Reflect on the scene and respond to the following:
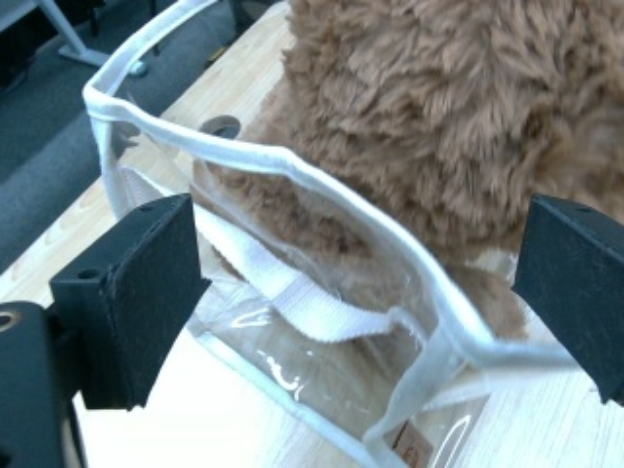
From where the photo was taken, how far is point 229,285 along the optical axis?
351 mm

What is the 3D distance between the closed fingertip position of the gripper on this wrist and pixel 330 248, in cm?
6.8

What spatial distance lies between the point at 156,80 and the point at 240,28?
40.8 centimetres

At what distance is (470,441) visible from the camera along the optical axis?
257 millimetres

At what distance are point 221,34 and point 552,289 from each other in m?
1.90

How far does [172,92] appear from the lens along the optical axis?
5.208ft

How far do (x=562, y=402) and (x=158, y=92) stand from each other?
1.65 metres

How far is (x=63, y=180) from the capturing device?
1.45m

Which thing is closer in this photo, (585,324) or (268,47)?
(585,324)

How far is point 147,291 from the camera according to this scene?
0.258ft

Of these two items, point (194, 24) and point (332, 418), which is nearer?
point (332, 418)

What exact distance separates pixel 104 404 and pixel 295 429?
0.759 feet

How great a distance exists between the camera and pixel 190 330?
332 millimetres

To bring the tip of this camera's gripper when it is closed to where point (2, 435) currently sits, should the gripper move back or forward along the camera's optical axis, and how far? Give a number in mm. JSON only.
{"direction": "back", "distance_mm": 58}

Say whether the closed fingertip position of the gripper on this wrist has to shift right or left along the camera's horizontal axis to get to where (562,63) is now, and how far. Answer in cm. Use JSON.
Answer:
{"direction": "right", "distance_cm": 5.3}

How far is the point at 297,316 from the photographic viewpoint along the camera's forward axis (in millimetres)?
177

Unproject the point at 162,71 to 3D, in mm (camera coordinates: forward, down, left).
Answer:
(1670, -633, 577)

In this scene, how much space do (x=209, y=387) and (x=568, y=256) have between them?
0.28m

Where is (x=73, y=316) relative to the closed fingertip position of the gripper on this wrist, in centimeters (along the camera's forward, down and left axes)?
(-3.9, 1.8, 4.8)

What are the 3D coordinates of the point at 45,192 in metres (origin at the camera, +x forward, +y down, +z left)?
(1.429, -0.138, 0.872)

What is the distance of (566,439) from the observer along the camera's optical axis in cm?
24.7

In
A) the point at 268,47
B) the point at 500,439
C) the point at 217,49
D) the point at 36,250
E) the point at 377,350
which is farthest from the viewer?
the point at 217,49

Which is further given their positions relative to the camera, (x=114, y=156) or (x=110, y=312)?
(x=114, y=156)

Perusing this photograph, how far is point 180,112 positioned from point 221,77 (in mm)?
69

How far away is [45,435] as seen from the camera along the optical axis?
49 millimetres

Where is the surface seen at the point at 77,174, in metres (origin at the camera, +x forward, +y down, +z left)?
(1.450, -0.199, 0.783)

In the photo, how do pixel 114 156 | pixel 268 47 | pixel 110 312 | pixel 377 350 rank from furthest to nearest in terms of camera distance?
pixel 268 47 > pixel 377 350 > pixel 114 156 > pixel 110 312
